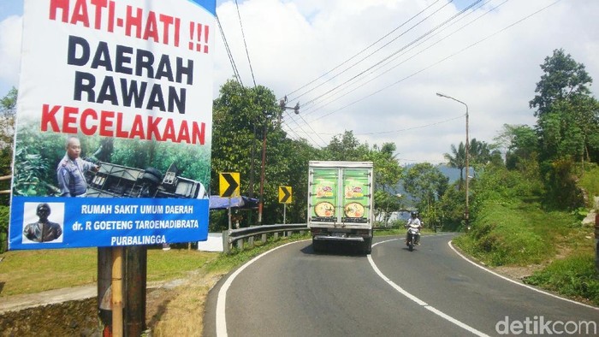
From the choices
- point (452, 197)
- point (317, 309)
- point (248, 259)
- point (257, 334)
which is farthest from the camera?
point (452, 197)

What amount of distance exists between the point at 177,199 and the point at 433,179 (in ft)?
222

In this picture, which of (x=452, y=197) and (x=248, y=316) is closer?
(x=248, y=316)

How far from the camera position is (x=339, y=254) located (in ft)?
57.3

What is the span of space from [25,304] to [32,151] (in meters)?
5.61

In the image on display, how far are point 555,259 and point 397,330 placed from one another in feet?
37.0

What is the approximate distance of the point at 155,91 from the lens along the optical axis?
485cm

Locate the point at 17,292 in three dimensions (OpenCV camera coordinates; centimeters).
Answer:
(-654, 289, 1071)

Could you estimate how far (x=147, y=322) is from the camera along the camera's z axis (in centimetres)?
729

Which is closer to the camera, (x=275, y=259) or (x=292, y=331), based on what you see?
(x=292, y=331)

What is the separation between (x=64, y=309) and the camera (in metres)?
8.59

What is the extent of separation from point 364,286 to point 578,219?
49.1ft

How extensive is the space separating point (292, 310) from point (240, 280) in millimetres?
3242

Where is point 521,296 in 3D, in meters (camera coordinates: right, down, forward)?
(4.99, 2.87, 10.38)

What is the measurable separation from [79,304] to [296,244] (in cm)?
1396

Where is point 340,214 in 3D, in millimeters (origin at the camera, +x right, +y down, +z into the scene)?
(1538, 1732, 17469)

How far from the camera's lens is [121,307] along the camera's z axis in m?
4.65

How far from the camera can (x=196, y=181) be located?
5.23m

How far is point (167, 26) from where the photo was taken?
16.3 feet

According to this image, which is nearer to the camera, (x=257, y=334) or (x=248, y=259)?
(x=257, y=334)

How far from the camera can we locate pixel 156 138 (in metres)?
4.89

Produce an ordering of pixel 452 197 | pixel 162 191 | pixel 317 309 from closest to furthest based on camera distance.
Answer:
pixel 162 191
pixel 317 309
pixel 452 197

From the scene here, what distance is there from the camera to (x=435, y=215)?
6706 cm
